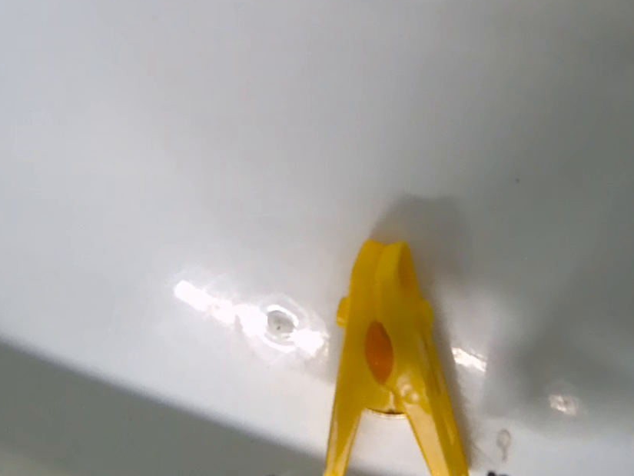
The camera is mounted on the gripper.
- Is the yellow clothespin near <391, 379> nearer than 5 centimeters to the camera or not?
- No
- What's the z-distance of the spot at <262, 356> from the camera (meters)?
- About 0.116 meters.
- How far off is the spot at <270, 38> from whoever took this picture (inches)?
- About 3.5 inches from the camera.
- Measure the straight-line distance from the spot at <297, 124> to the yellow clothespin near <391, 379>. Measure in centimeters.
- About 4.7 centimeters.
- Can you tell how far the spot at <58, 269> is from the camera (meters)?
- Maybe 0.122 meters.
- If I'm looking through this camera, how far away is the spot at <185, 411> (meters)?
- Close to 0.129 meters.
